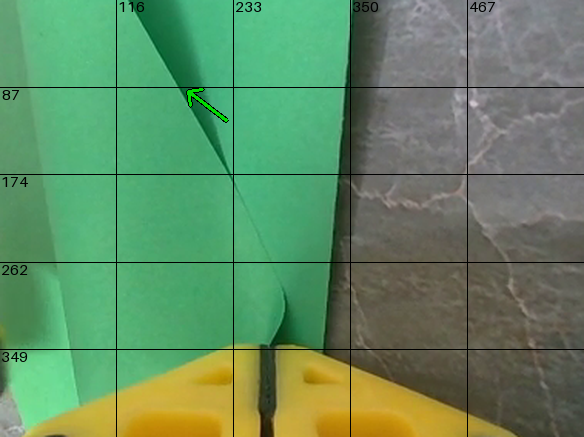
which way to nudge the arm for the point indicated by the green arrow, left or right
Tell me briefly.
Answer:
The answer is left.
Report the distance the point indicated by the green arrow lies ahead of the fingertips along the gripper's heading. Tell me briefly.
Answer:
2.1 centimeters forward.
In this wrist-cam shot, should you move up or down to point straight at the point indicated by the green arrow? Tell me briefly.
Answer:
Should be up.
